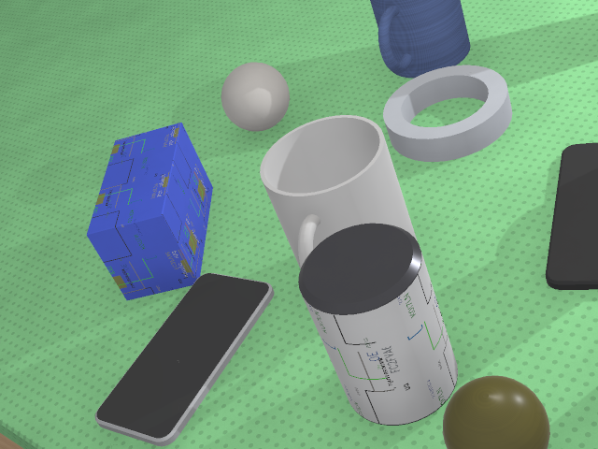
Query: How far away from the viewer does the surface at column 144, row 419 sit?
Result: About 0.621 m
Query: Could you check which is nearer to the camera, the mug located at column 420, row 35 or the can located at column 380, row 323?
Result: The can
Query: What's the depth to the ball located at column 255, row 96?
Result: About 0.830 m
Query: please estimate depth for the phone located at column 184, row 358
Result: About 0.655 m
Query: In the actual world, the mug located at column 420, row 35 is how far from the phone located at column 184, row 358?
Result: About 0.376 m
Query: From where the camera stands, is the surface at column 178, row 331 or the surface at column 352, row 65 closer?
Result: The surface at column 178, row 331
